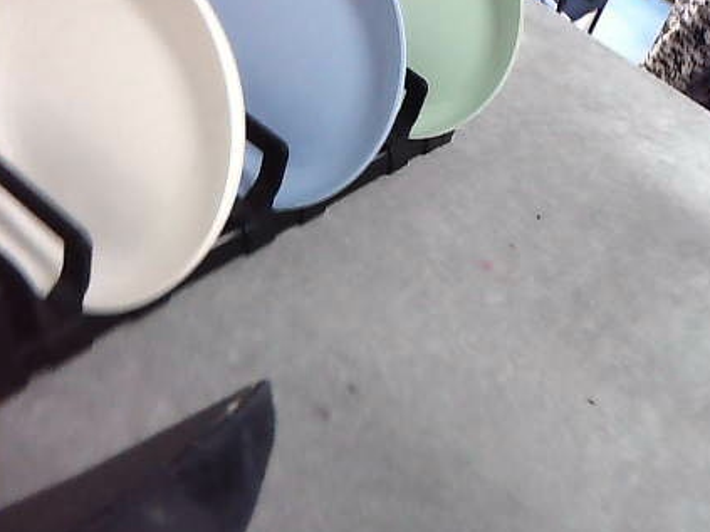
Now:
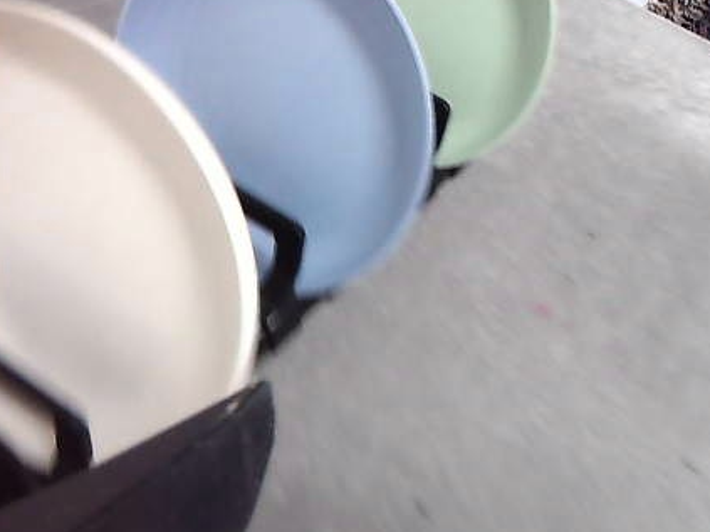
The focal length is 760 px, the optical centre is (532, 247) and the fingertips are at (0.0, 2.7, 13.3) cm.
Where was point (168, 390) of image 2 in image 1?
[156, 246]
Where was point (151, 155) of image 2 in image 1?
[178, 49]
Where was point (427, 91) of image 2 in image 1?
[404, 54]
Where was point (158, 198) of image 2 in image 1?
[176, 86]
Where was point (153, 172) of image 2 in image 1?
[177, 64]
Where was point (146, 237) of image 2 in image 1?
[161, 118]
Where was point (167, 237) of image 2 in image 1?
[177, 118]
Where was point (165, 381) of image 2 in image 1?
[154, 238]
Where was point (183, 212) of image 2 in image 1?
[195, 97]
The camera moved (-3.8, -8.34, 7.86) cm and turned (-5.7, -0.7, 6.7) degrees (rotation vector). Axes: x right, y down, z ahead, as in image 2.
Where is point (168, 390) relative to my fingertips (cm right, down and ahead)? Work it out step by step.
Same point in image 1: (156, 246)
Lens distortion: small
With the camera's turn undone = (156, 246) rotated by (5.7, 0.7, -6.7) degrees = (165, 214)
Shift in y = 214 − 390 = -176 px
Pixels from centre = 214 − 247 = -33 px
Depth = (focal length × move down − pixels from centre × move ahead) ÷ shift = (760 × (-8.34) − (-33) × 7.86) ÷ (-176) = (-6338.4 − (-259.38)) ÷ (-176) = -6079.02 ÷ (-176) = 34.5 cm
Right of the camera ≈ -16.4 cm
Down from the camera ≈ 6.4 cm
Offset = (right, down, depth) − fingertips = (-16.4, 6.4, 34.5) − (0.0, 2.7, 13.3) = (-16.4, 3.7, 21.2) cm
If I closed now, would that point be between the fingertips? no
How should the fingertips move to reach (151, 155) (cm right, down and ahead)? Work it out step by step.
Same point in image 1: (178, 49)
Lens distortion: small
With the camera's turn undone = (178, 49) rotated by (5.7, 0.7, -6.7) degrees = (154, 11)
Shift in y = 11 − 155 = -144 px
Pixels from centre = 11 − 247 = -236 px
Depth = (focal length × move down − pixels from centre × move ahead) ÷ shift = (760 × (-8.34) − (-236) × 7.86) ÷ (-144) = (-6338.4 − (-1854.96)) ÷ (-144) = -4483.44 ÷ (-144) = 31.1 cm
Right of the camera = (x − centre x) × depth ÷ focal length = (151 − 532) × 31.1 ÷ 760 = -15.6 cm
Down from the camera = (y − centre y) × depth ÷ focal length = (155 − 247) × 31.1 ÷ 760 = -3.8 cm
Offset = (right, down, depth) − fingertips = (-15.6, -3.8, 31.1) − (0.0, 2.7, 13.3) = (-15.6, -6.5, 17.8) cm
If I closed now, would that point be between the fingertips? no
